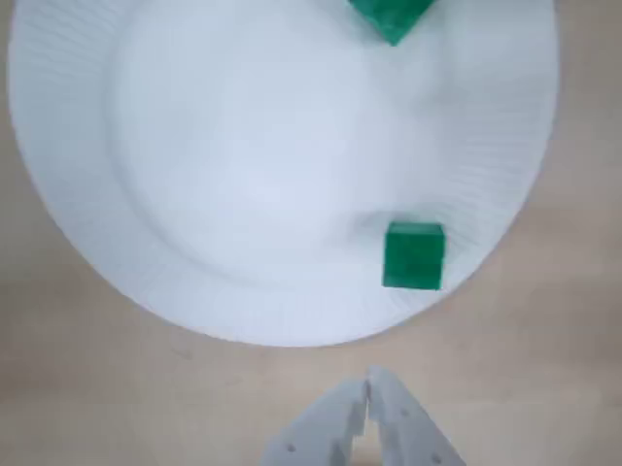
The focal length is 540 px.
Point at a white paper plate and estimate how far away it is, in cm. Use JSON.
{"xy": [227, 150], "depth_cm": 18.0}
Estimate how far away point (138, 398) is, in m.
0.252
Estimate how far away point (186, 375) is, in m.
0.243
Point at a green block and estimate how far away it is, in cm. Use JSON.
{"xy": [413, 245], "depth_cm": 17.0}
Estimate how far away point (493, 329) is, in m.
0.206
